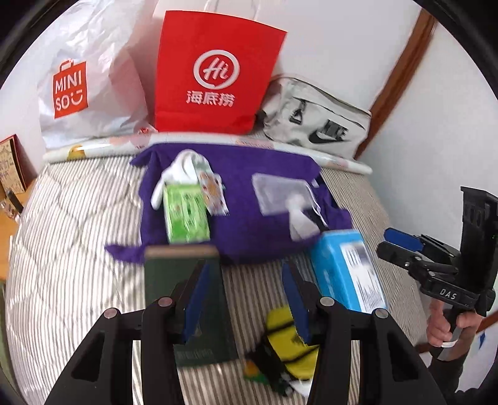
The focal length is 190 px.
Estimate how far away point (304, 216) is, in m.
0.304
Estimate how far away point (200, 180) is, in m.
0.245
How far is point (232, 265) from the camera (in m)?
0.254
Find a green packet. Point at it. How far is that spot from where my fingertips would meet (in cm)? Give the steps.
Where the fingertips would meet: pixel (245, 266), depth ≈ 13.1 cm
Green packet: pixel (185, 217), depth ≈ 22.3 cm
Ahead = object depth − fingertip depth = 22.3 − 13.1 = 9.2 cm
Right of the fingertips ≈ -7.2 cm
Down from the fingertips ≈ -3.4 cm
Total distance = √(ahead² + right² + down²) = √(9.2² + (-7.2)² + (-3.4)²) = 12.2 cm
